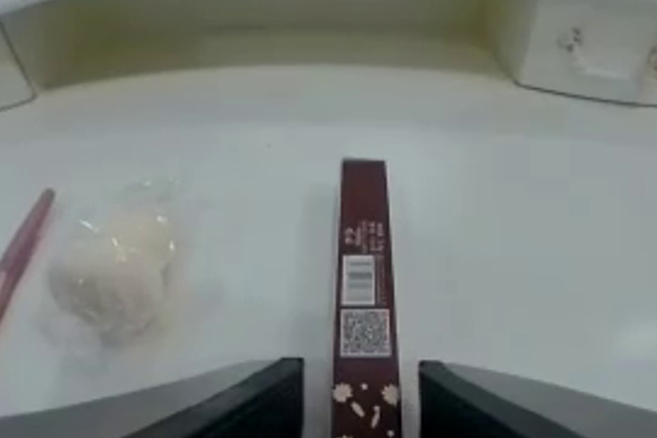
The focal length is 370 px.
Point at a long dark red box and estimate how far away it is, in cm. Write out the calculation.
Location: (366, 383)
Endpoints: (334, 343), (397, 343)
Size in the image = 397 - 334 = 63 px
Real size ≈ 1.9 cm
Distance = focal length * real size / size in the image = 370 * 1.9 / 63 = 11.2 cm
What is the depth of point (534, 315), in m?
0.129
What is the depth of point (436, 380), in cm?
9.3
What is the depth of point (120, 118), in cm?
21.9
